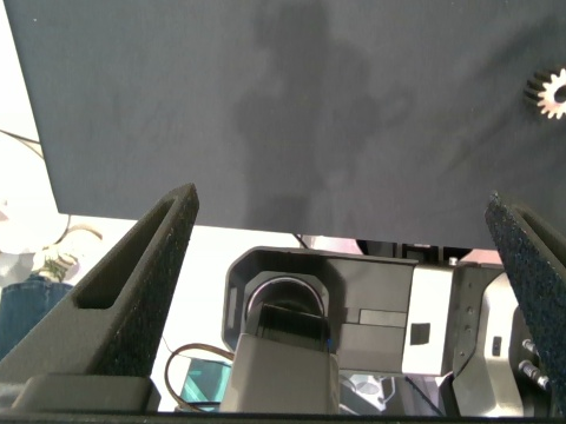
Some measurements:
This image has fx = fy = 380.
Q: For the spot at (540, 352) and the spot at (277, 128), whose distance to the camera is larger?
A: the spot at (277, 128)
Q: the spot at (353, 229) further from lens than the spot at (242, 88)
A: yes
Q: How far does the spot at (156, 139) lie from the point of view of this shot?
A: 371 mm
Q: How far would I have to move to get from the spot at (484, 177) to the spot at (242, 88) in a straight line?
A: 249 mm
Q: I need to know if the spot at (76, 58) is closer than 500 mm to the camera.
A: yes
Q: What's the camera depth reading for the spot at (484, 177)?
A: 367 mm
